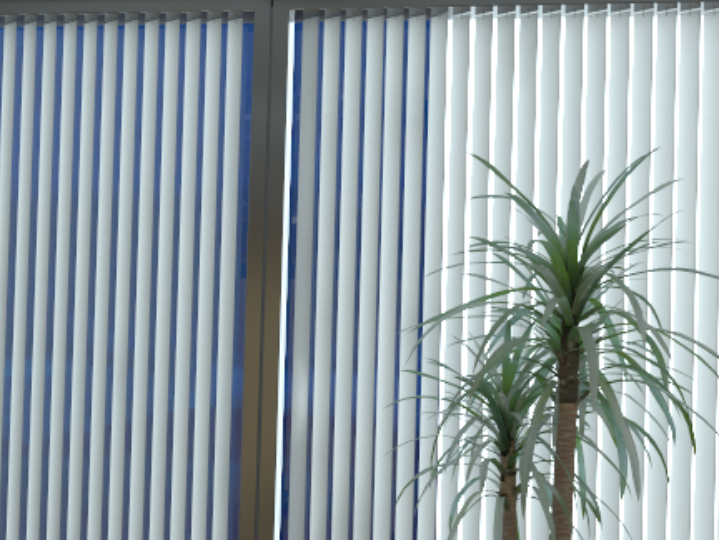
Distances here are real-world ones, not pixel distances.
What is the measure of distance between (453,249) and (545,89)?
68cm

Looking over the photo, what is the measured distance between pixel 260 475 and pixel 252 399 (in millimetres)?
286

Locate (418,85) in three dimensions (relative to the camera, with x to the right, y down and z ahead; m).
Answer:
(0.21, -0.68, 5.61)

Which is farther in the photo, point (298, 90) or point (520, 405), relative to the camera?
point (298, 90)

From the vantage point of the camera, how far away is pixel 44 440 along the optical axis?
5.62m

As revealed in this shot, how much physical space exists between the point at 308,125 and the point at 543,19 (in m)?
0.95

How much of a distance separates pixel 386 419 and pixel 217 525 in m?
0.76

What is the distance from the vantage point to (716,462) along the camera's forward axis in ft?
17.9

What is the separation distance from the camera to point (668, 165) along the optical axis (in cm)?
552

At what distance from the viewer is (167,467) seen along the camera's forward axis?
18.3 ft

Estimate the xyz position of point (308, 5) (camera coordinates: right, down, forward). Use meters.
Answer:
(-0.20, -0.98, 5.56)

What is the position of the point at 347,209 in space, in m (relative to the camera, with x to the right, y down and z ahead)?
(-0.05, -0.23, 5.59)

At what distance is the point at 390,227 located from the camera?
18.3 ft

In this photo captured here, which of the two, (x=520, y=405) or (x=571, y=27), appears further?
(x=571, y=27)

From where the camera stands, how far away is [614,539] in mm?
5399

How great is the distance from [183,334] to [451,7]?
61.6 inches

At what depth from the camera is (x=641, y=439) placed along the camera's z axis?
16.2ft

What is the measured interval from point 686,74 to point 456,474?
1673mm

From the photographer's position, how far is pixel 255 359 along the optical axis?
5445 mm

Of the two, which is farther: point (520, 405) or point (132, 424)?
point (132, 424)

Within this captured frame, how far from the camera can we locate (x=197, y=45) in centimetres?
567
